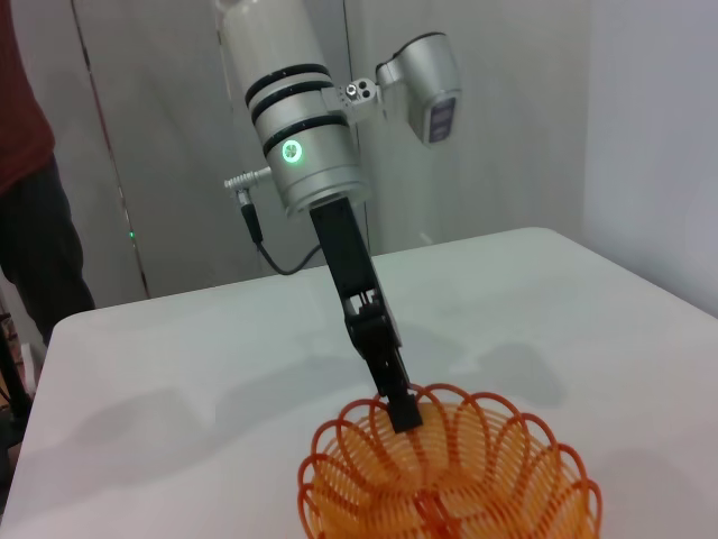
please estimate depth for the spot at pixel (17, 325)
[A] 1338 millimetres
[B] 891 millimetres
[C] 3016 millimetres
[D] 2009 millimetres
Answer: [D] 2009 millimetres
What's the depth to the spot at pixel (173, 276)?
[A] 1097 millimetres
[B] 593 millimetres
[C] 321 millimetres
[D] 2027 millimetres
Answer: [D] 2027 millimetres
Who's closer to the camera, the spot at pixel (203, 439) or the spot at pixel (333, 326)?
[A] the spot at pixel (333, 326)
[B] the spot at pixel (203, 439)
Answer: [B] the spot at pixel (203, 439)
